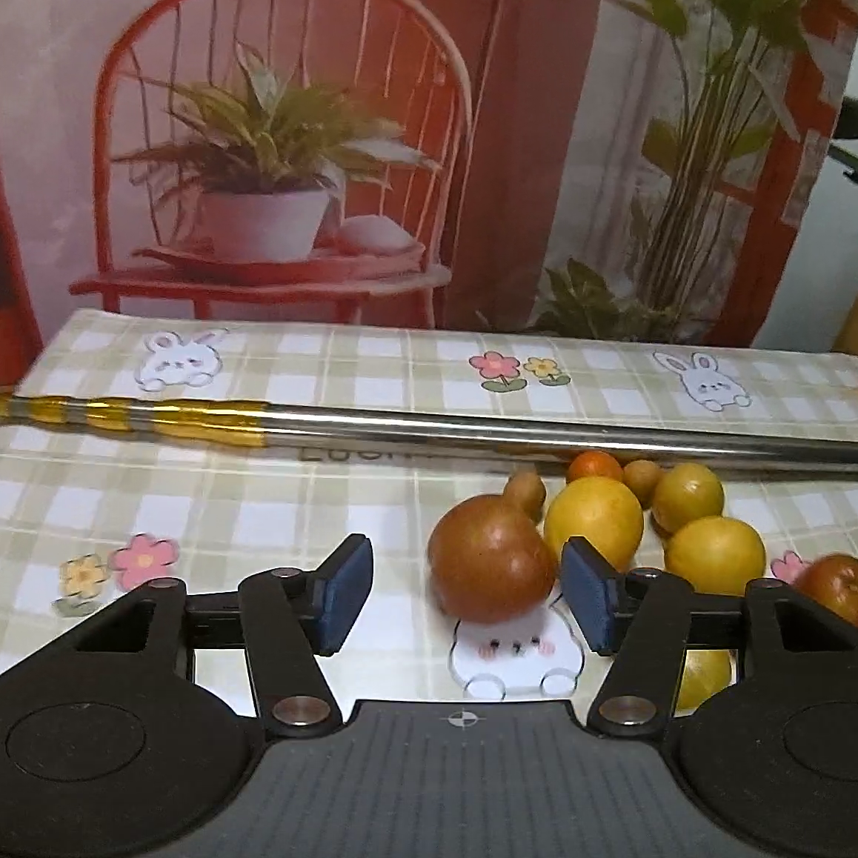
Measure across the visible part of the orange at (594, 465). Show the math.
Real span ≈ 3.4 cm
Edge pixels: (569, 466), (621, 465)
Span in pixels = √((621 − 569)² + (466 − 465)²) = 52 px
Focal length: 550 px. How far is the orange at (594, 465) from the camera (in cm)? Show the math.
Depth = focal length × real span ÷ span in pixels = 550 × 3.4 ÷ 52 = 36.0 cm
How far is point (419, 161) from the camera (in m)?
0.548
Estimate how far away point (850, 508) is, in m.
0.375
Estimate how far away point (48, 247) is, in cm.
49.6
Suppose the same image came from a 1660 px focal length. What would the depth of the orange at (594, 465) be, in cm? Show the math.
Depth = focal length × real span ÷ span in pixels = 1660 × 3.4 ÷ 52 = 108.5 cm
